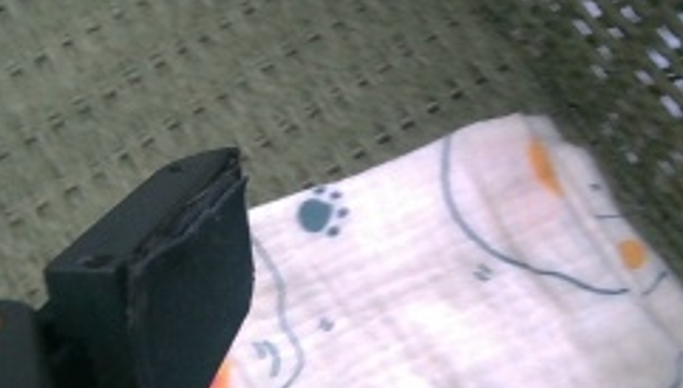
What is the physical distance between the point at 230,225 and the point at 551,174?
11.6 cm

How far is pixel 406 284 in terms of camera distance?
0.604ft

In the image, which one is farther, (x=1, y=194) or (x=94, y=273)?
(x=1, y=194)

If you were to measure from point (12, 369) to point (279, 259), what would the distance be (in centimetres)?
11.8

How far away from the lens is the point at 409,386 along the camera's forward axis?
6.99 inches

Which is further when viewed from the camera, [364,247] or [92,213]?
[92,213]

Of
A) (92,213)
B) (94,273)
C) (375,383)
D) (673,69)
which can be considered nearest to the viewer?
(94,273)

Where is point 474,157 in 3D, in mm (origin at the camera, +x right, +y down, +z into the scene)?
(42, -11, 188)

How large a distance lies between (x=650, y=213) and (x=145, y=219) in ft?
0.561

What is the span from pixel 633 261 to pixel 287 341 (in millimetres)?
109

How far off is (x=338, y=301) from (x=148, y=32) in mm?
132

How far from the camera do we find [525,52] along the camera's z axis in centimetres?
21.8

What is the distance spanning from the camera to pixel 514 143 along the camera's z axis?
0.605 feet

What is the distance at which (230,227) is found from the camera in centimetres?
9.9

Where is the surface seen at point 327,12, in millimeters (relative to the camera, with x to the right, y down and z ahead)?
(-4, -69, 240)

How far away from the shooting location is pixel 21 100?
0.244 metres

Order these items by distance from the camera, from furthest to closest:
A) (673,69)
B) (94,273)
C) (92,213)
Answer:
(92,213)
(673,69)
(94,273)

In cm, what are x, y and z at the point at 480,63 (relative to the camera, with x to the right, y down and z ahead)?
(5.2, -4.9, 22.5)

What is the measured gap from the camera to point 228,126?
0.231 m

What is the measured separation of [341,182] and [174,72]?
3.48 inches

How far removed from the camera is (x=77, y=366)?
76mm

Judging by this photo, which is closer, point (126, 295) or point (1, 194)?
point (126, 295)

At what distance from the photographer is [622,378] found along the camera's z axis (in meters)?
0.167
